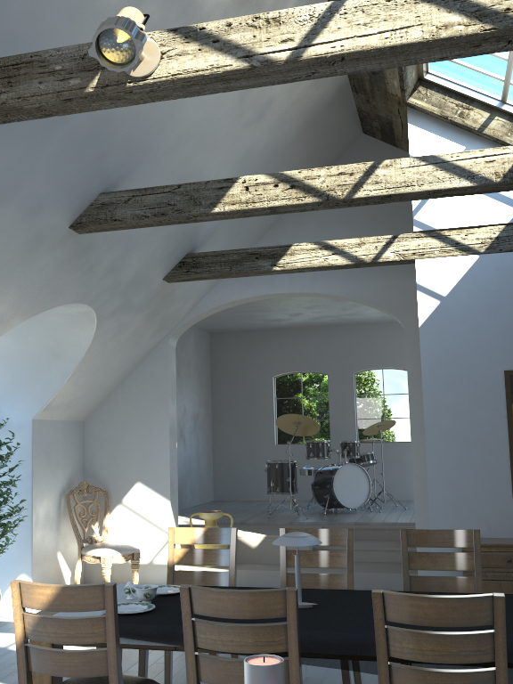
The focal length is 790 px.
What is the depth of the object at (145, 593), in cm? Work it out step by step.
Edges: (130, 591), (157, 593)
True size: about 14.0 cm
Size in pixels = sqrt((157 - 130)^2 + (593 - 591)^2) = 27 px
Distance from the camera = focal length * true size / size in pixels = 790 * 14.0 / 27 = 409.6 cm
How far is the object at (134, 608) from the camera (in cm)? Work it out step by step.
Edges: (117, 608), (155, 607)
True size: about 18.6 cm
Size in pixels = sqrt((155 - 117)^2 + (608 - 607)^2) = 38 px
Distance from the camera = focal length * true size / size in pixels = 790 * 18.6 / 38 = 386.7 cm
